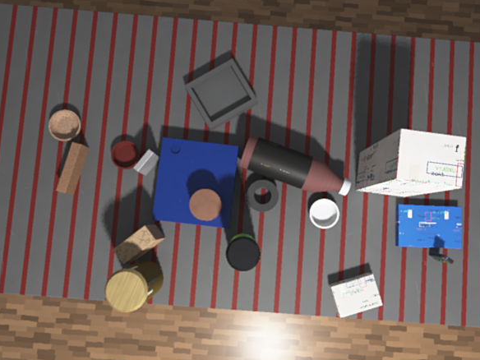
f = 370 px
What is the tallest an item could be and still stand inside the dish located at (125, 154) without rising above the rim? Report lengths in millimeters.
13 millimeters
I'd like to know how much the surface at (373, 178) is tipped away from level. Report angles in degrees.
90°
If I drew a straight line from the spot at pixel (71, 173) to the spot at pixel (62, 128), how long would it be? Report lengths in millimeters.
100 millimeters
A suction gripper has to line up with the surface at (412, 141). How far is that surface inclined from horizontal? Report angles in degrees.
0°
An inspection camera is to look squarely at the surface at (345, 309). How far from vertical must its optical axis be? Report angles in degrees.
0°
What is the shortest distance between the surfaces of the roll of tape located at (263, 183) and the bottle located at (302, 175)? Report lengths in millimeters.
7 millimeters
